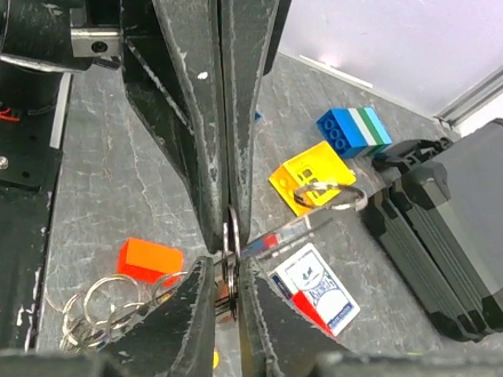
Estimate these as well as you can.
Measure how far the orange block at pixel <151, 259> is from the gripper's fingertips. Distance is 281 mm.
